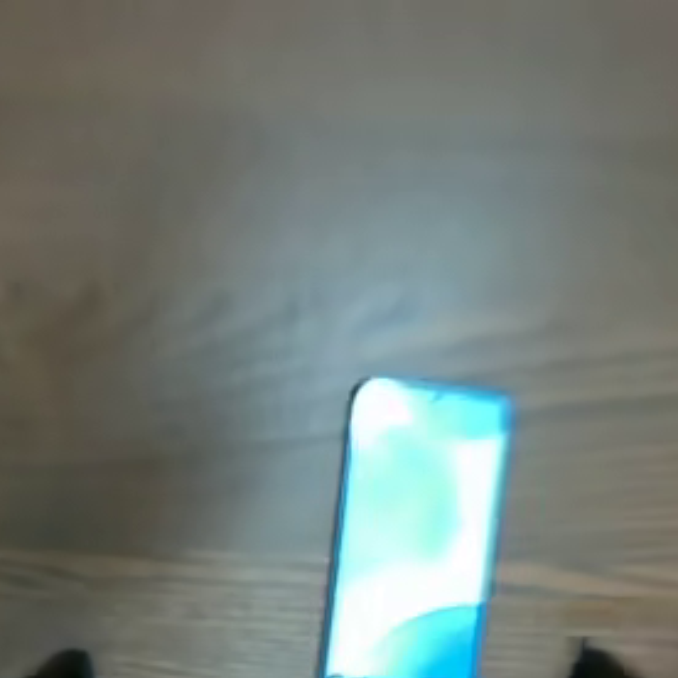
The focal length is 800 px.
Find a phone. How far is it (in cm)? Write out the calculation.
Location: (426, 426)
Edges: (335, 541), (491, 560)
Size in pixels = sqrt((491 - 335)^2 + (560 - 541)^2) = 157 px
Real size: about 7.7 cm
Distance from the camera = focal length * real size / size in pixels = 800 * 7.7 / 157 = 39.2 cm
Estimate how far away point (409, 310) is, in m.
0.383
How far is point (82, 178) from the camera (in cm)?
36.2
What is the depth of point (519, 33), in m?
0.384
